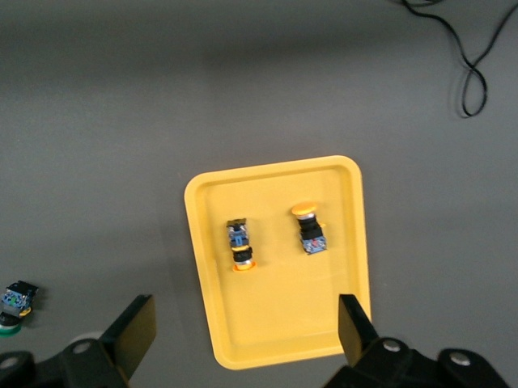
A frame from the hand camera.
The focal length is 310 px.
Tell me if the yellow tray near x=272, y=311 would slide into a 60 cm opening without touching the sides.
yep

